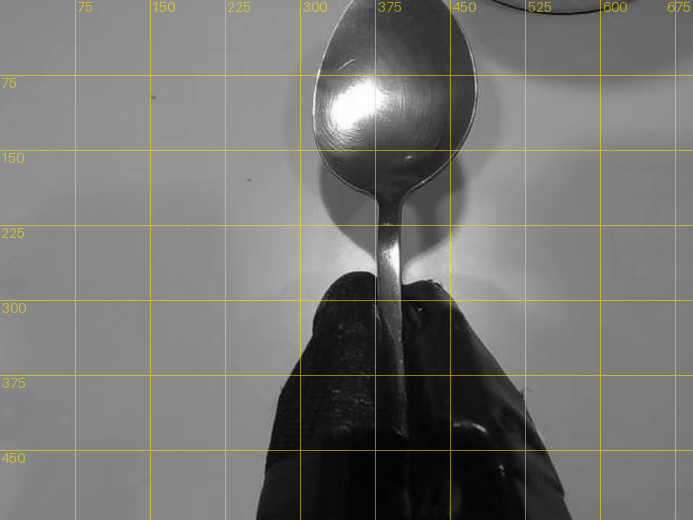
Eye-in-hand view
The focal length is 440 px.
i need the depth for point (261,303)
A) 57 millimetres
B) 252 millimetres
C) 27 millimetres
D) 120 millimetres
D) 120 millimetres
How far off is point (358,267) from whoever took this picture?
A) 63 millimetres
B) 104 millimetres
B) 104 millimetres
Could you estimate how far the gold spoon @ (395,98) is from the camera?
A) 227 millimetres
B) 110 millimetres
B) 110 millimetres
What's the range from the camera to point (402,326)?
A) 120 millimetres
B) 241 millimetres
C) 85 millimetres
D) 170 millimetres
C) 85 millimetres
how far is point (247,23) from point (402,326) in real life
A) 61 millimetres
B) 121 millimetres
B) 121 millimetres
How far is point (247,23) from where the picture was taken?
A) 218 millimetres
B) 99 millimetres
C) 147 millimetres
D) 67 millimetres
C) 147 millimetres
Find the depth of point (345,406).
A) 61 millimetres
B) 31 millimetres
A) 61 millimetres
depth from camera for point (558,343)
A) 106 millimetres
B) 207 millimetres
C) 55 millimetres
A) 106 millimetres
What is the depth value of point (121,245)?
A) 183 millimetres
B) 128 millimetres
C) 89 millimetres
B) 128 millimetres
